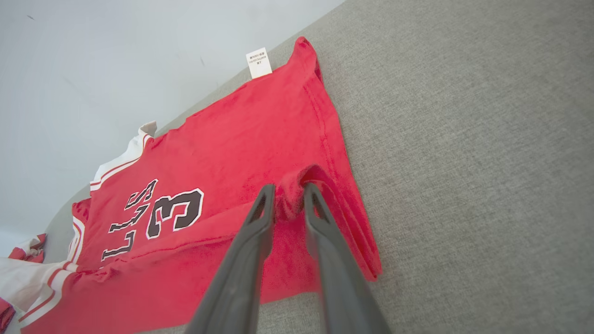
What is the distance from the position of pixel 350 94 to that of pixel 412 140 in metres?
0.071

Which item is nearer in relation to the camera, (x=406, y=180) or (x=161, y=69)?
(x=406, y=180)

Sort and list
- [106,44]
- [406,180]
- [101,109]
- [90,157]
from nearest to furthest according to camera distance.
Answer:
[406,180], [106,44], [101,109], [90,157]

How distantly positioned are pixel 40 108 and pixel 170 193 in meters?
0.573

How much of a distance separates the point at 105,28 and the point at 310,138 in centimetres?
50.9

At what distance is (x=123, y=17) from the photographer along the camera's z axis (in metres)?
0.413

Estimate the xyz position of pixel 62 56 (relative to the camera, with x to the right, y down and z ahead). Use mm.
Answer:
(-478, -222, 440)

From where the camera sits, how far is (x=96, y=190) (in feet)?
1.137

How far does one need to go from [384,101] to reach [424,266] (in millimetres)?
117

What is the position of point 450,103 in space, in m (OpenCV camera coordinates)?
(0.103, -0.041, 0.151)

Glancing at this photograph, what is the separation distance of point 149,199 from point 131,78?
397 mm

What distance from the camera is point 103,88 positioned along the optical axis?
50.4cm

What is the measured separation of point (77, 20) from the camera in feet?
1.316

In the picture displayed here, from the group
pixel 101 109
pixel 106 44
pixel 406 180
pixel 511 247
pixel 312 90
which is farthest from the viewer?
pixel 101 109

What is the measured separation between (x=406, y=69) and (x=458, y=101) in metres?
0.051

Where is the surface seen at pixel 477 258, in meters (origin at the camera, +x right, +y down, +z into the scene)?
(0.089, 0.046, 0.109)

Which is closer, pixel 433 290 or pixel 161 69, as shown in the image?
pixel 433 290

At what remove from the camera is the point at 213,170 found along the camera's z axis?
0.720ft

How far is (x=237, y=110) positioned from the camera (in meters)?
0.256

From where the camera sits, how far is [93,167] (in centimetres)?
67.2

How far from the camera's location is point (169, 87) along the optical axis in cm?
53.1

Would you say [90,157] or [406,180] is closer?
[406,180]

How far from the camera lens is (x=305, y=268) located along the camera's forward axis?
13.9 centimetres
